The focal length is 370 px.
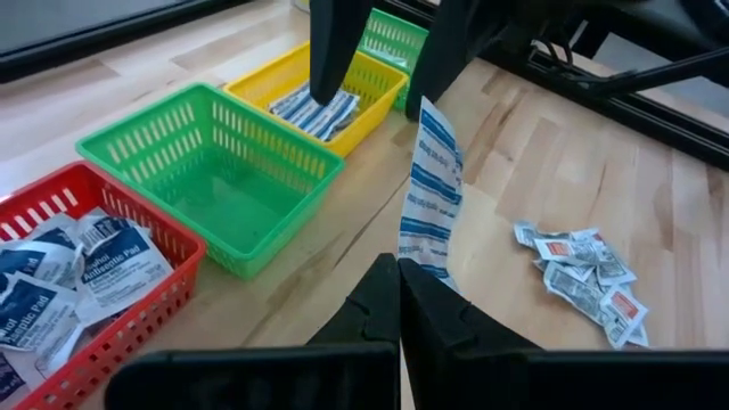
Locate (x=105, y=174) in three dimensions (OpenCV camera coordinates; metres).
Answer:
(-0.168, -0.022, 0.234)

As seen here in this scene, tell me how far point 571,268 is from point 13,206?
15.84 inches

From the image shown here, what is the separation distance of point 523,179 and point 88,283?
15.28 inches

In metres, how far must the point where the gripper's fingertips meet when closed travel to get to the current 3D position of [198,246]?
0.152

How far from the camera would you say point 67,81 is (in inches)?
14.37

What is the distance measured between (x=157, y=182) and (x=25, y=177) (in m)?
0.096

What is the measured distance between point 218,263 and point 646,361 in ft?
0.899

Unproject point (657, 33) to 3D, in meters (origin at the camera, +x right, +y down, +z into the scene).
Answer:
(0.571, -0.344, 0.719)

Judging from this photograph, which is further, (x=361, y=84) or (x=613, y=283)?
(x=361, y=84)

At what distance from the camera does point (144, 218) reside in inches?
9.15

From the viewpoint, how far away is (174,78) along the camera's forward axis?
400 millimetres

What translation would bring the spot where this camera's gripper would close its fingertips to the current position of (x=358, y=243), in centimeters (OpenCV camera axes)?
(-1.8, 1.0, 19.8)

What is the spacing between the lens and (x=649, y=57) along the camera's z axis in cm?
75.0

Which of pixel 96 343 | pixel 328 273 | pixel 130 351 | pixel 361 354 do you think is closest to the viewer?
pixel 361 354

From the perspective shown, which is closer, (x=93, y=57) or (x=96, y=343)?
(x=96, y=343)

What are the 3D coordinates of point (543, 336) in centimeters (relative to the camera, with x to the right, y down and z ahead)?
(13.6, 9.9, 28.4)

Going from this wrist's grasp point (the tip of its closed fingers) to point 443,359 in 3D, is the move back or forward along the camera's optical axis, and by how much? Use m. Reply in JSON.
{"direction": "back", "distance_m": 0.046}

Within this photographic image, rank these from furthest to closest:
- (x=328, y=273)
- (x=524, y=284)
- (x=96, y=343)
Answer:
(x=524, y=284) → (x=328, y=273) → (x=96, y=343)

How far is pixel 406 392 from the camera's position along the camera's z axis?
0.238 metres

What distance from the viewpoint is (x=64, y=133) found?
1.059ft

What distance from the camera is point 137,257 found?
0.691 ft

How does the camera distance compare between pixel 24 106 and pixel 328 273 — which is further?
pixel 24 106

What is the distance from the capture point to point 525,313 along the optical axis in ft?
0.965

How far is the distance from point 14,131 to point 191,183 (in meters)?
0.160

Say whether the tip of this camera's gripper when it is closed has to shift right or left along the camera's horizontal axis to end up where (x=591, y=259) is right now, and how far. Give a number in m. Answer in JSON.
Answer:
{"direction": "right", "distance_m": 0.189}

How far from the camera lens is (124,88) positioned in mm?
374

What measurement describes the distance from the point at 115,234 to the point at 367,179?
0.210m
